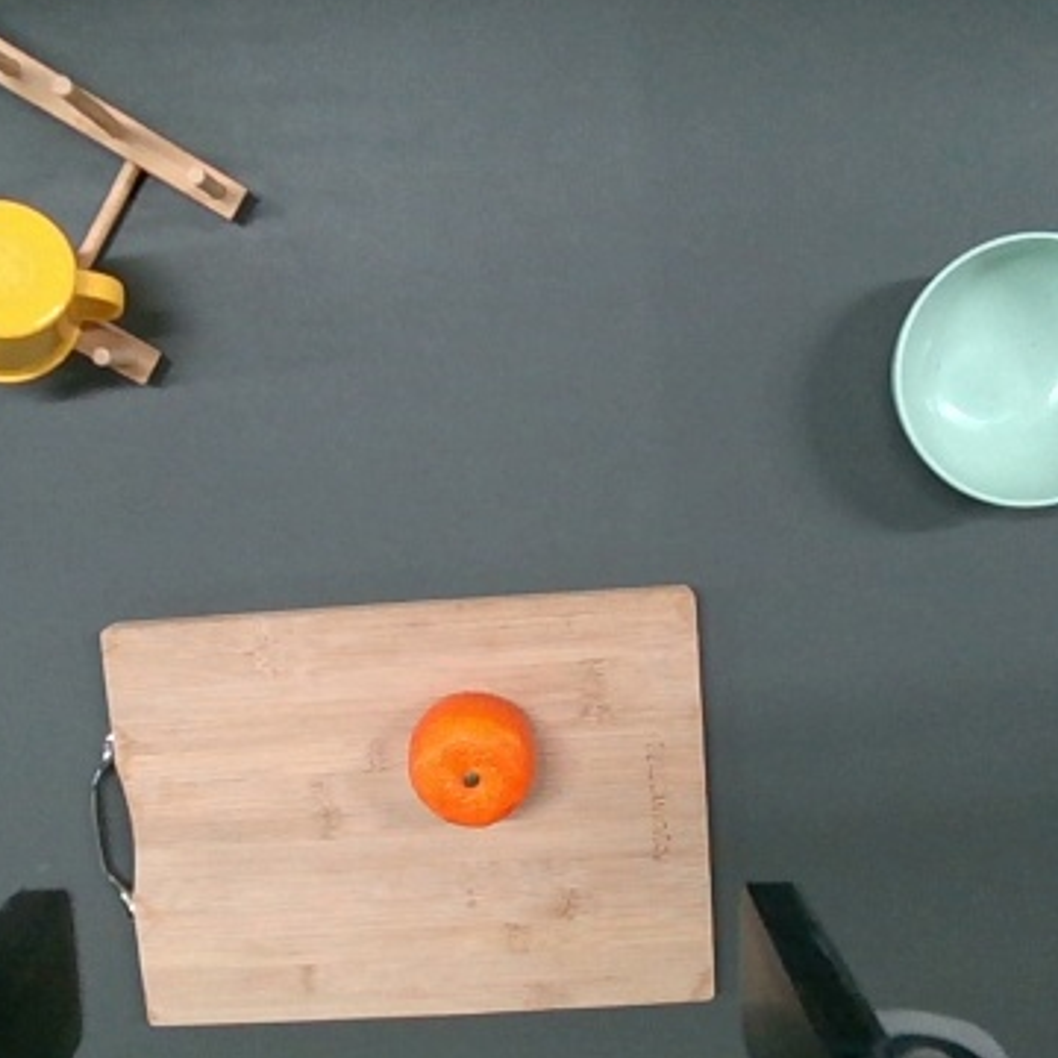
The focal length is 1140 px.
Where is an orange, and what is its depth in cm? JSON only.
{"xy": [471, 739], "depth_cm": 57.9}
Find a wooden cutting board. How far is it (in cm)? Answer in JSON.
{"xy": [304, 891], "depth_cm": 64.9}
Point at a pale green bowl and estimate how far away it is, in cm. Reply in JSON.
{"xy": [1035, 342], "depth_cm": 60.0}
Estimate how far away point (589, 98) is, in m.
0.60
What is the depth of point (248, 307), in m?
0.62
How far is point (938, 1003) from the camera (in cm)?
65.3
